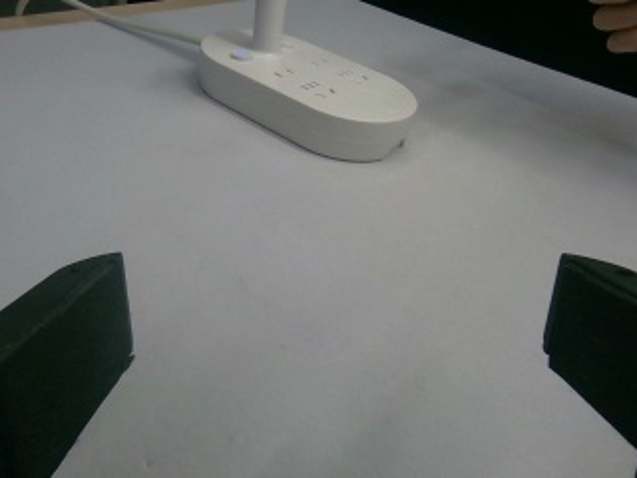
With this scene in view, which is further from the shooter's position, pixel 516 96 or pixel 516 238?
pixel 516 96

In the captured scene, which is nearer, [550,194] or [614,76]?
[550,194]

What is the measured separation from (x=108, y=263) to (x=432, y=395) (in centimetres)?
13.7

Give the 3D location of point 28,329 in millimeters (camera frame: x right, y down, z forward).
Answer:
(-42, 13, 60)

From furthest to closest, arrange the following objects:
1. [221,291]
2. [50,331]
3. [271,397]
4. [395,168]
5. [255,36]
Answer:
[255,36], [395,168], [221,291], [271,397], [50,331]

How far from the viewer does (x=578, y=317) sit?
0.265 ft

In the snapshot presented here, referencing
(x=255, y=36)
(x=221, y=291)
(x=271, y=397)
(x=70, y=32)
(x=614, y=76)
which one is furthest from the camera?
(x=614, y=76)

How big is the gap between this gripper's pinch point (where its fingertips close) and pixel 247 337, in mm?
77

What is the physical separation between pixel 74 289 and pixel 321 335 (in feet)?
0.405

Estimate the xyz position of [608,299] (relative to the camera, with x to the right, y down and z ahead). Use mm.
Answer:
(49, 10, 75)

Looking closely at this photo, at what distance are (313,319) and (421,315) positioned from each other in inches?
2.01

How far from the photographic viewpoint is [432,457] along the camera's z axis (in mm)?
154

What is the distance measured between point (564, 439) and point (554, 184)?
0.202m

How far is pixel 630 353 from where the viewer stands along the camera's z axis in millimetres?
72

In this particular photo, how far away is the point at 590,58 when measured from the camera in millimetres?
541

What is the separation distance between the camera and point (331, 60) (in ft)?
1.117

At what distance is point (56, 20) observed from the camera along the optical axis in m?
0.377

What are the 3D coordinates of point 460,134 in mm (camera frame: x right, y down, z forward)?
(113, -83, 350)

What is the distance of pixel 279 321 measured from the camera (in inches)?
7.24

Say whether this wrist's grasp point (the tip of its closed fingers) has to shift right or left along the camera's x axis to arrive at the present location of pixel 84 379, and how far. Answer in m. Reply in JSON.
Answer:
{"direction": "left", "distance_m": 0.044}

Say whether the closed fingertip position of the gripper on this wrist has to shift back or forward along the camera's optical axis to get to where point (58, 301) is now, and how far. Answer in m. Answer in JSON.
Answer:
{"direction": "back", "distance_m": 0.046}

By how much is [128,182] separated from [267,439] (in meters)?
0.159

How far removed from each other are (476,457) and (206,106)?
27.1cm

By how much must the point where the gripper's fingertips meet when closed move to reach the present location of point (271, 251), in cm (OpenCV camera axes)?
(-2.7, -0.1, 10.0)

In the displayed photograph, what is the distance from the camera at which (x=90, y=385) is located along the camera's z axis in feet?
0.243

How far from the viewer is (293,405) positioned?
15.8 cm

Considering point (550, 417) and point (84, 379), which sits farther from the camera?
point (550, 417)
